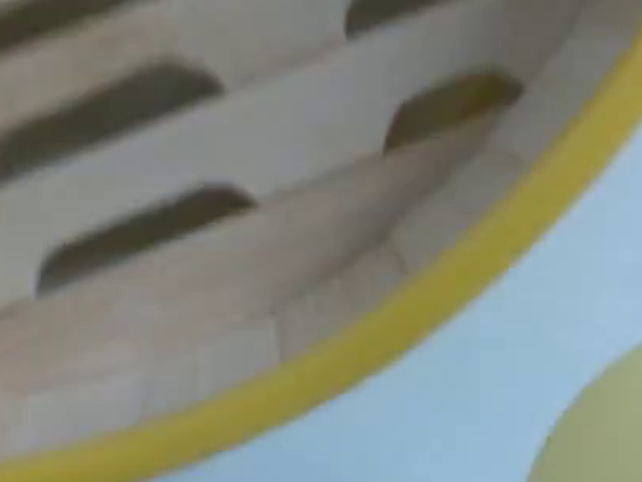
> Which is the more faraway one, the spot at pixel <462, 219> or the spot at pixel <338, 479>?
spot at pixel <338, 479>
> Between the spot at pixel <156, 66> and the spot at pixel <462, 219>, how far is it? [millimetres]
46
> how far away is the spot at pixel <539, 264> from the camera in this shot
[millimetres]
211
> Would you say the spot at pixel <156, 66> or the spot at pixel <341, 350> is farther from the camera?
spot at pixel <156, 66>
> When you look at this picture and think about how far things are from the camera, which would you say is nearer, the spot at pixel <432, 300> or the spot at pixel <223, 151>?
spot at pixel <432, 300>
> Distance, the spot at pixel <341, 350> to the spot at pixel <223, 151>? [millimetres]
38
